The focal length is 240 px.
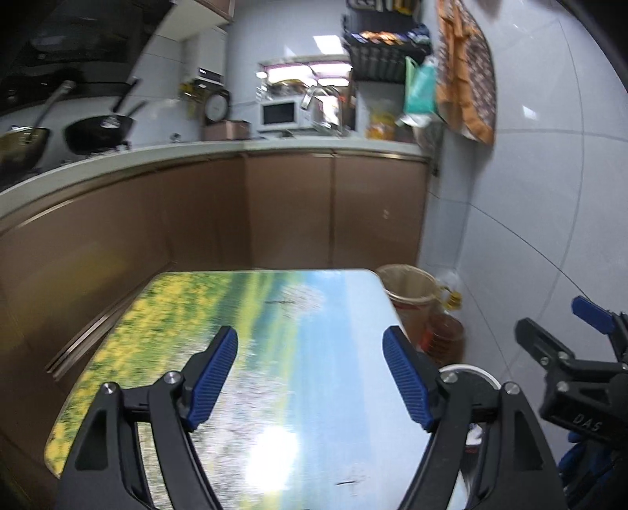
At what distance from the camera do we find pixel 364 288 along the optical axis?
1.724ft

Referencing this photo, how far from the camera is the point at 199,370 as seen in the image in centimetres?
7.5

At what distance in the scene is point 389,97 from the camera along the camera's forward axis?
4.133 ft

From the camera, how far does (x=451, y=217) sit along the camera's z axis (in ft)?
2.841

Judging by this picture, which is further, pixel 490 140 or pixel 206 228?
pixel 206 228

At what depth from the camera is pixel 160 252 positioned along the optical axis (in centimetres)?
66.3

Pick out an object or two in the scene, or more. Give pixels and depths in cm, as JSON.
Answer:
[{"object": "table", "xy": [314, 306], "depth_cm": 47.4}]

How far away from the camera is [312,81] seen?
4.672 feet

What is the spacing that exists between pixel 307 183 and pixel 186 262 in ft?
2.170

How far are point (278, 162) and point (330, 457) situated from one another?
1.158 meters

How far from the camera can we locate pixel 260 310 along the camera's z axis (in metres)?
0.464

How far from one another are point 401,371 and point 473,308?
0.861m

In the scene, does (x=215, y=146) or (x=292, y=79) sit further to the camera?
(x=292, y=79)

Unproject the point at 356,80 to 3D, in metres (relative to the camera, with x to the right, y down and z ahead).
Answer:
(0.303, -1.225, 1.242)

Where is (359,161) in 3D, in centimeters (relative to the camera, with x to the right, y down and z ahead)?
(22.3, -46.9, 102.0)

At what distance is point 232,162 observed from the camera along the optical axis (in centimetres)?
101.6

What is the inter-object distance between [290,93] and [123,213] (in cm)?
146.8

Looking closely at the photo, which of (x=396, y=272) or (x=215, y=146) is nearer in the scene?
(x=215, y=146)
